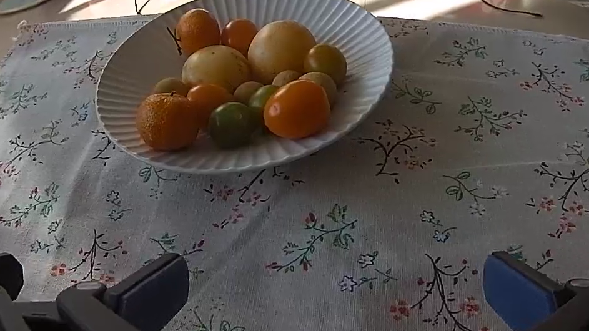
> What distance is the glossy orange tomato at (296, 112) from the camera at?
25 centimeters
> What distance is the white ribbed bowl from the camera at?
33 centimeters
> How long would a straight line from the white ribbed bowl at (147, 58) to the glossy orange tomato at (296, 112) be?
16 centimeters
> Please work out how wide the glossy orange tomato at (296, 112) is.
4 centimeters
